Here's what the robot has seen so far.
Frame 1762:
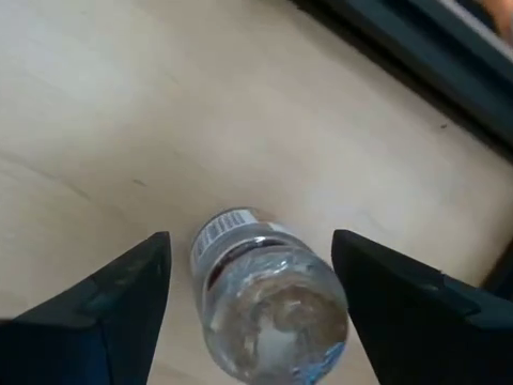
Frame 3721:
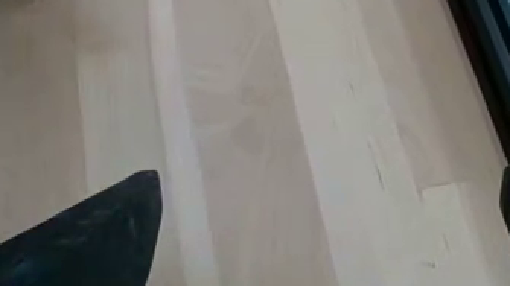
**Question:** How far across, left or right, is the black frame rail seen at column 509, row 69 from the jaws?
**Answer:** Right: 10.2 cm

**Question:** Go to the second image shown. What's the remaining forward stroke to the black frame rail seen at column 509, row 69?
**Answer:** 14.0 cm

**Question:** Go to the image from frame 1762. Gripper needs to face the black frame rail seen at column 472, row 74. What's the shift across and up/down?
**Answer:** Right: 8.6 cm, up: 5.1 cm

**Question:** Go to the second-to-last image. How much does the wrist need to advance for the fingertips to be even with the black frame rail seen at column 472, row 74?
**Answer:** 4.2 cm

